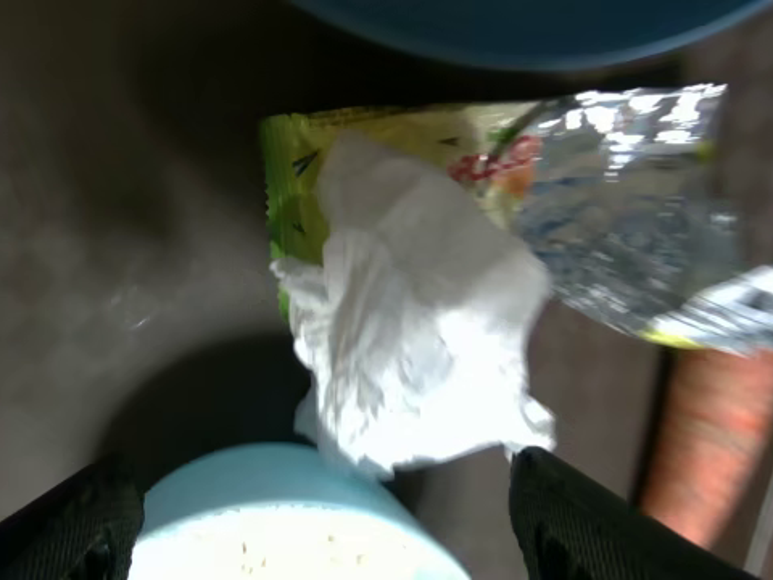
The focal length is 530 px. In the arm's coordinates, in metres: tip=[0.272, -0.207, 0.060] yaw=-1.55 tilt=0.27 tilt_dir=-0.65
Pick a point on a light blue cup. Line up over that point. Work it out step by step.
Light blue cup: at (261, 474)
Spot straight below the gripper: (281, 352)
Offset right in the picture ≈ -0.008 m
Offset up in the picture ≈ -0.022 m
Picture right, in the arm's axes = (cos(yaw), sin(yaw)) = (cos(-1.55), sin(-1.55)) = (0.021, -1.000)
Picture up, in the arm's axes = (-sin(yaw), cos(yaw)) = (1.000, 0.021)
Move = offset right * picture right + offset up * picture up = -0.008 * (0.021, -1.000) + (-0.022) * (1.000, 0.021) = (-0.022, 0.008) m
Goal = tip + move = (0.272, -0.207) + (-0.022, 0.008) = (0.250, -0.199) m
Distance to move = sqrt((-0.022)^2 + 0.008^2) = 0.023 m
Already lined up (within 0.02 m)? 0.023 >= 0.02, so no
